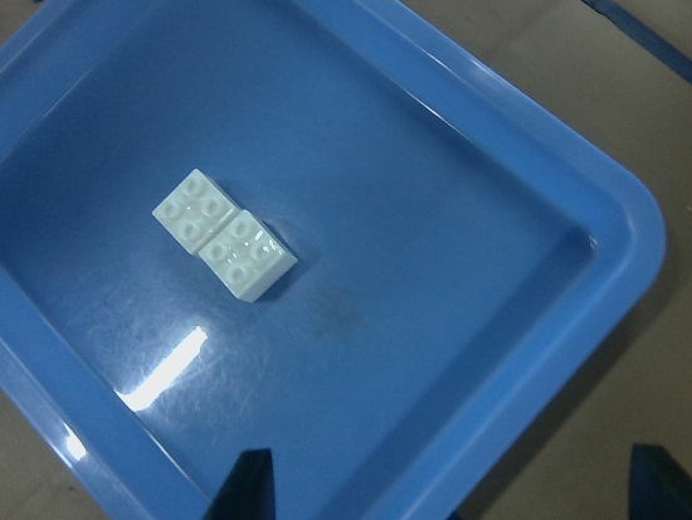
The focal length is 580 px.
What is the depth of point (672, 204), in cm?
27.9
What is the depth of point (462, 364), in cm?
27.7
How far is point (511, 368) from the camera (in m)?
0.26
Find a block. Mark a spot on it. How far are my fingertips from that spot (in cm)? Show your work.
Where the fingertips would meet: pixel (449, 464), depth ≈ 16.0 cm
Block: pixel (244, 254), depth ≈ 28.5 cm
Forward = object depth − fingertip depth = 28.5 − 16.0 = 12.5 cm
Right of the fingertips ≈ -9.2 cm
Down from the fingertips ≈ -5.5 cm
Distance = √(forward² + right² + down²) = √(12.5² + (-9.2)² + (-5.5)²) = 16.5 cm
